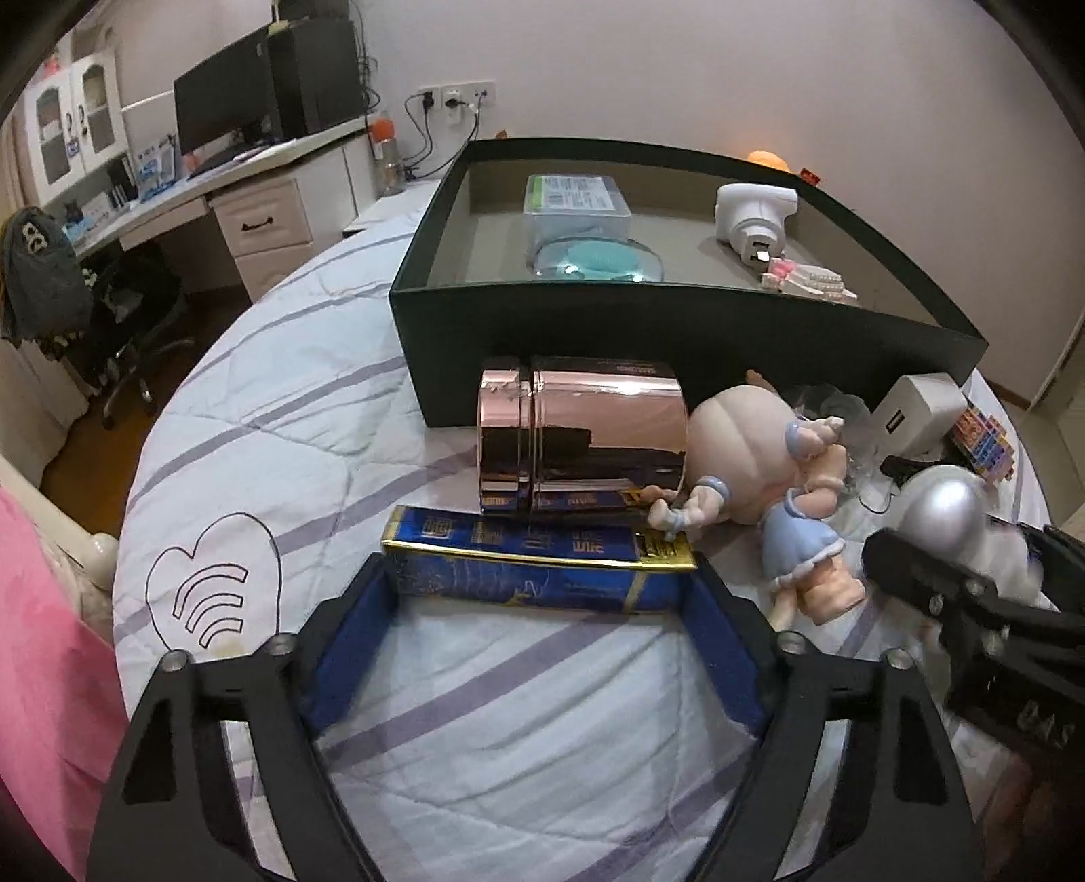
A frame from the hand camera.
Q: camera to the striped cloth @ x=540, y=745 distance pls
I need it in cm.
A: 8.1 centimetres
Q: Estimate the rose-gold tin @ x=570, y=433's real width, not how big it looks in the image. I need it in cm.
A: 5.0 centimetres
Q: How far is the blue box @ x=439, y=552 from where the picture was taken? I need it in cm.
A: 9.6 centimetres
